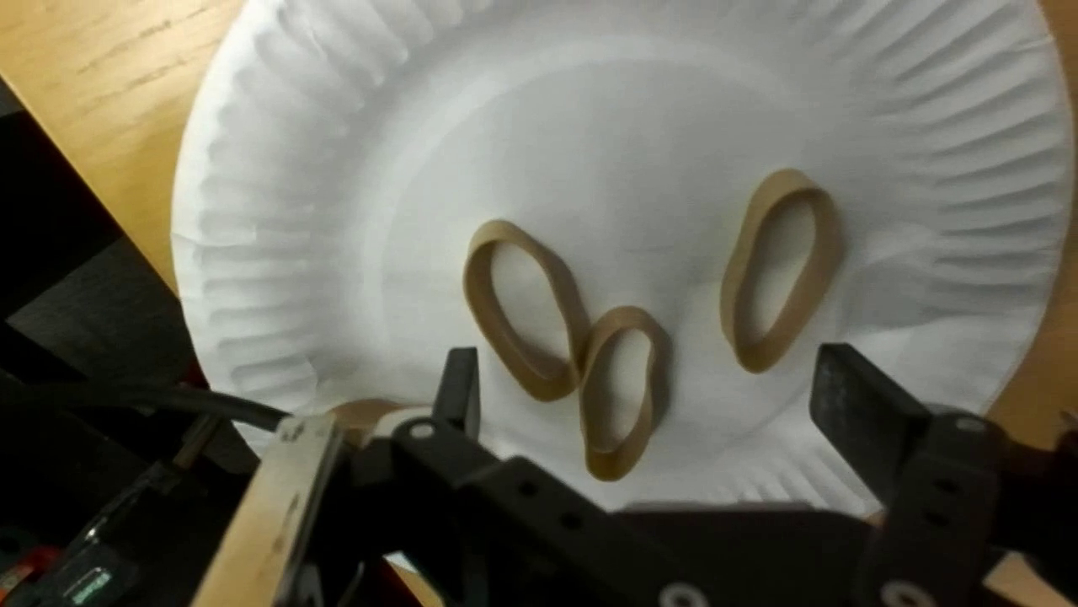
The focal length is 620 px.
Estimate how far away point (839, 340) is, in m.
0.18
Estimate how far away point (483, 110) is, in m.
0.15
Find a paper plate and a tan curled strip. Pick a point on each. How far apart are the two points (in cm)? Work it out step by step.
Paper plate: pixel (402, 120), depth ≈ 14.7 cm
Tan curled strip: pixel (787, 188), depth ≈ 15.5 cm
Gap across the image ≈ 9.6 cm
Depth gap = 15.5 - 14.7 = 0.8 cm
Total distance = sqrt(gap across the image^2 + depth gap^2) = sqrt(9.6^2 + 0.8^2) = 9.6 cm
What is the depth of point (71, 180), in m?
0.34
